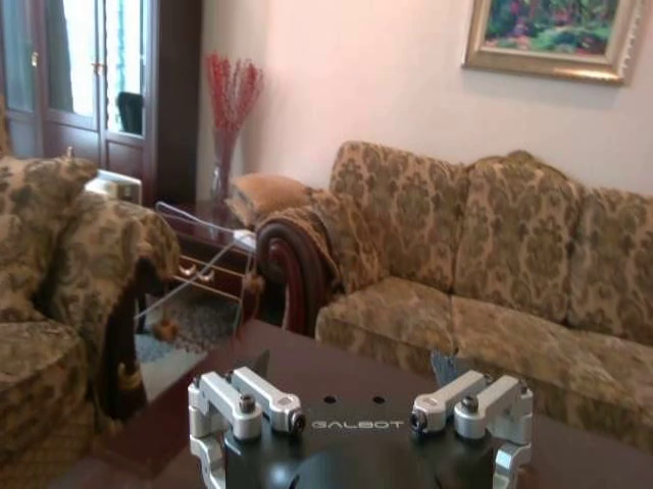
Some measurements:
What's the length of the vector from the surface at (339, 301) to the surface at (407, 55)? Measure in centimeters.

131.3 cm

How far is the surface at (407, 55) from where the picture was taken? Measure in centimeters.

204.1 cm

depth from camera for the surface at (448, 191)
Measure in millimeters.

1786 mm

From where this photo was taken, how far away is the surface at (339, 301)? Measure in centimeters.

140.7 cm

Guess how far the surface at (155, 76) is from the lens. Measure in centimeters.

209.5 cm

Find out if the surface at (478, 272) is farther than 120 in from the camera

no

